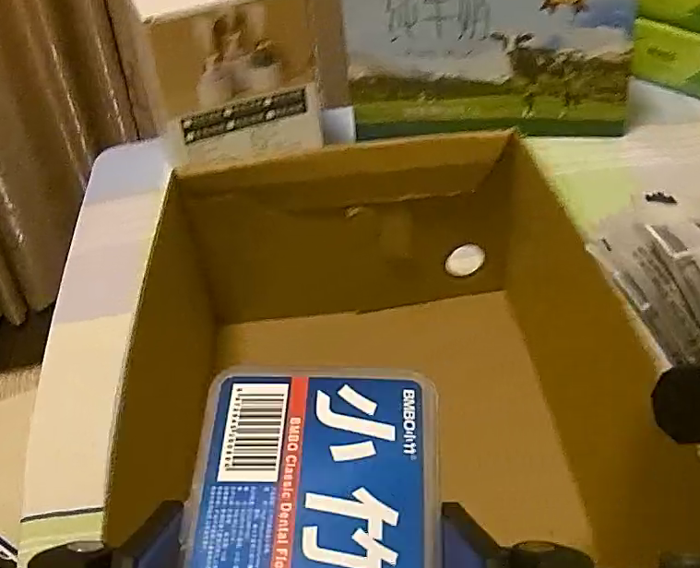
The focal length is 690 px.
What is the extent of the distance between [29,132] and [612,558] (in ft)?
5.111

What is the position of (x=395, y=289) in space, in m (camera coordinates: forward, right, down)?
(0.473, 0.031, 0.004)

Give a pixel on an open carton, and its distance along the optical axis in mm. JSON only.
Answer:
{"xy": [573, 280], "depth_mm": 343}

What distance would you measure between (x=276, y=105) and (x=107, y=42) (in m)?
0.996

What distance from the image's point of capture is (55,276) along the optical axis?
1.675 metres

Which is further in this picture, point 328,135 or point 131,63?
point 131,63

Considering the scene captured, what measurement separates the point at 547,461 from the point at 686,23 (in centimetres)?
56.3

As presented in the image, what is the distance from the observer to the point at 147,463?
276 millimetres

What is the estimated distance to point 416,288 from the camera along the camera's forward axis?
475 mm

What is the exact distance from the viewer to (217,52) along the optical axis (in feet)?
1.717

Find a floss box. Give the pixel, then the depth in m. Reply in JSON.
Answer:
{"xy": [310, 534], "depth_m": 0.130}

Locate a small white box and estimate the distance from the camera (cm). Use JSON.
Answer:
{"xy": [227, 59], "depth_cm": 53.0}

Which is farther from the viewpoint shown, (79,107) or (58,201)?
(58,201)

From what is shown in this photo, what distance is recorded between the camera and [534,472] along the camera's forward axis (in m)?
0.371

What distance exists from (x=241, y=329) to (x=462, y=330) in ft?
0.502

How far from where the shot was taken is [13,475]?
70.7 cm

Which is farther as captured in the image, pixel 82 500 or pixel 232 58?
pixel 232 58

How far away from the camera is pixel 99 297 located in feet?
1.708

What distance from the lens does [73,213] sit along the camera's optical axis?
64.39 inches

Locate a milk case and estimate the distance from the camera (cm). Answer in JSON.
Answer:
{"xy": [485, 31], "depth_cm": 59.2}

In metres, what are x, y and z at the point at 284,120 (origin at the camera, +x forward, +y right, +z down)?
(0.583, -0.055, -0.142)
